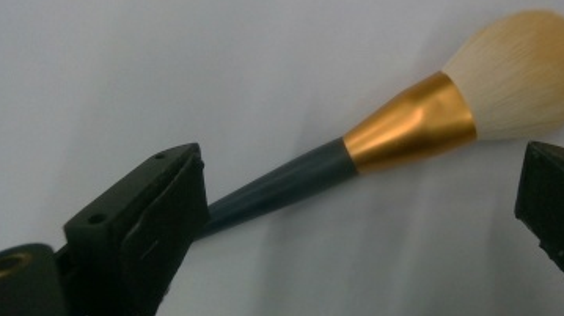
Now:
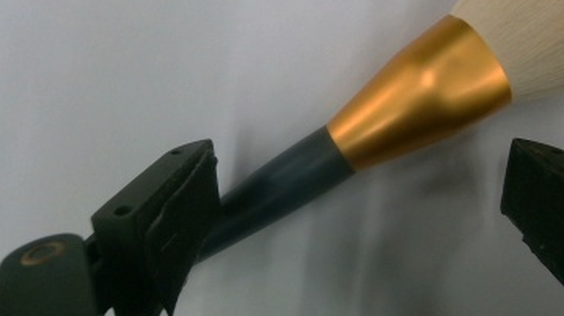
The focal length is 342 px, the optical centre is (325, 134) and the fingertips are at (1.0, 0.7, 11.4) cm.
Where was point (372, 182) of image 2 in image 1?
[371, 184]
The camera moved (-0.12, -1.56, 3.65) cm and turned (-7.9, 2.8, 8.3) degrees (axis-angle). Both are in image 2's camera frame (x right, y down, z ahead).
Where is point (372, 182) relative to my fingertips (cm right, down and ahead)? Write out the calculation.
Same point in image 1: (371, 184)
Lens distortion: small
With the camera's turn undone = (371, 184) rotated by (7.9, -2.8, -8.3) degrees = (357, 131)
Disparity in y = 131 - 182 = -51 px
Pixels from centre = 131 - 134 = -3 px
Depth = (focal length · move down - pixels from centre · move ahead) / disparity = (342 · (-1.56) - (-3) · 3.65) / (-51) = (-533.52 - (-10.95)) / (-51) = -522.57 / (-51) = 10.2 cm
Right of the camera = (x - centre x) · depth / focal length = (372 - 325) · 10.2 / 342 = 1.4 cm
Down from the camera = (y - centre y) · depth / focal length = (182 - 134) · 10.2 / 342 = 1.4 cm
From the fingertips = (right, down, depth) - fingertips = (1.4, 1.4, 10.2) - (1.0, 0.7, 11.4) = (0.4, 0.7, -1.2) cm
Between the fingers? yes
